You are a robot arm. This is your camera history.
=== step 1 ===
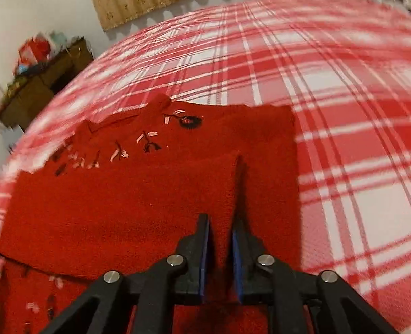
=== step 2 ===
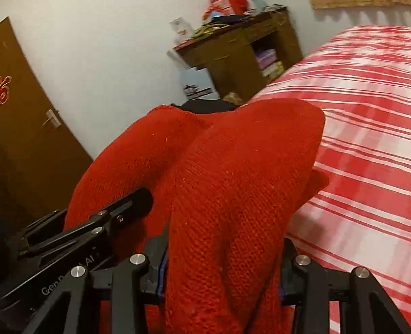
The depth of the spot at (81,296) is 5.2 cm.
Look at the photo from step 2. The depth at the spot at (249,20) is 137.1 cm.
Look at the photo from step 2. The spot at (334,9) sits 124.1 cm from the camera.
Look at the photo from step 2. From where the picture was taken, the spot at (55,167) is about 127.0 cm away.
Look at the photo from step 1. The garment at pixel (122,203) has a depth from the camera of 15.2 cm.
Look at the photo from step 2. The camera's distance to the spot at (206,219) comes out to 7.6 cm.
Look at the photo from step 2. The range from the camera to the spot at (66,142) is 128.8 cm.
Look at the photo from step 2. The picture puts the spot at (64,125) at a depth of 125.5 cm.
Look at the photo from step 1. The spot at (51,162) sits 27.7 cm from the camera.
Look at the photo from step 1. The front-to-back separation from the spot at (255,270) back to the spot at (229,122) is 11.4 cm.
